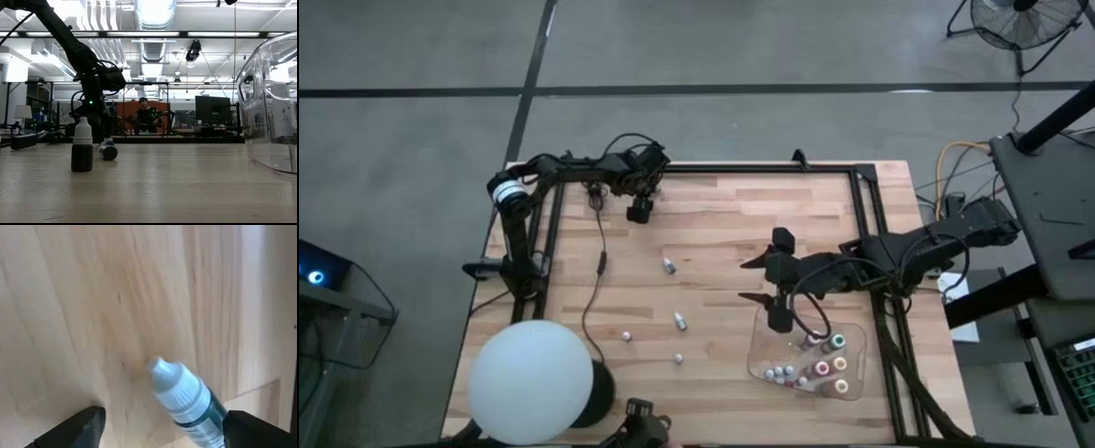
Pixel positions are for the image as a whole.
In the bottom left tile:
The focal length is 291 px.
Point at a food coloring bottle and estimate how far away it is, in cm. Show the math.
Position in the image: (191, 408)
Edges: (173, 418), (209, 389)
Apparent span = √((209 - 173)² + (418 - 389)²) = 46 px
Real span ≈ 1.6 cm
Distance = focal length · real span / apparent span = 291 · 1.6 / 46 = 10.1 cm
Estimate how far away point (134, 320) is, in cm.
9.2
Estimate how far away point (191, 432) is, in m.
0.101
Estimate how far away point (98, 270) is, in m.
0.083
